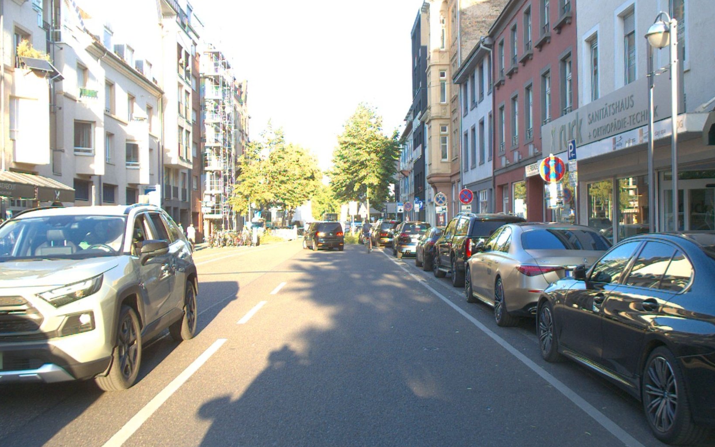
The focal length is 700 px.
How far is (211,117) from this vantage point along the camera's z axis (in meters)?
63.7

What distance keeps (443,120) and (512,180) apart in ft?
58.3

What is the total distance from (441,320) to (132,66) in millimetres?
37687

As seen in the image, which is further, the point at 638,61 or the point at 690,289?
the point at 638,61

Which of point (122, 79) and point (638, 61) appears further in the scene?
point (122, 79)

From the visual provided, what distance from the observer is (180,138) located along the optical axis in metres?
51.6

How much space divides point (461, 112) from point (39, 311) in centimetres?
3781

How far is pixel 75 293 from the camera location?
567 cm

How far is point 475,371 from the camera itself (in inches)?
280

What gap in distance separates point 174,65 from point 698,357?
1957 inches

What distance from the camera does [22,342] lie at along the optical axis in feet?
17.9

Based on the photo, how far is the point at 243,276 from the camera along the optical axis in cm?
2005

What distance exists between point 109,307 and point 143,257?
3.74ft

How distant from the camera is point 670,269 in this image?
5.32 metres

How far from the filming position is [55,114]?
32.9 meters

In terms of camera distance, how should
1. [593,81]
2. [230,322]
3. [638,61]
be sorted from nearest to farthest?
[230,322]
[638,61]
[593,81]

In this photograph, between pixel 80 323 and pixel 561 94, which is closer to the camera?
pixel 80 323

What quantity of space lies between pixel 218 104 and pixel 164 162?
16.1 m

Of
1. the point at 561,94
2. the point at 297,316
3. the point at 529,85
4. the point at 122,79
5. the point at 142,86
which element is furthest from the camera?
the point at 142,86

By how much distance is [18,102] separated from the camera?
2772 cm

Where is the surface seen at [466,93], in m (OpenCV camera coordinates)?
(6.39, -7.25, 40.85)

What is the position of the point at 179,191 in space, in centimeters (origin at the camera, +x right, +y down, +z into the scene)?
(-1396, -239, 5496)

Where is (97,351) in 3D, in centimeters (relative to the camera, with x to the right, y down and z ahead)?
(-209, 98, 566)
